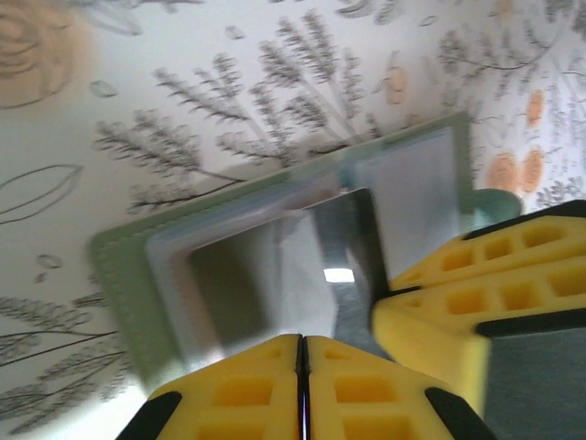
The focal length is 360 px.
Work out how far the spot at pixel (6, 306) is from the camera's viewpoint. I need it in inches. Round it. In this image, the depth of the spot at pixel (6, 306) is roughly 3 inches.
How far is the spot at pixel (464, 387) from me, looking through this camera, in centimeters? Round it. From the lens, the spot at pixel (464, 387) is about 9 centimeters away.
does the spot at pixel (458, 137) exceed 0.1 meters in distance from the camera Yes
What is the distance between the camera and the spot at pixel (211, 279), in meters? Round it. The camera sees the spot at pixel (211, 279) at a depth of 0.10 meters.
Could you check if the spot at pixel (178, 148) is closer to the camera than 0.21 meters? Yes
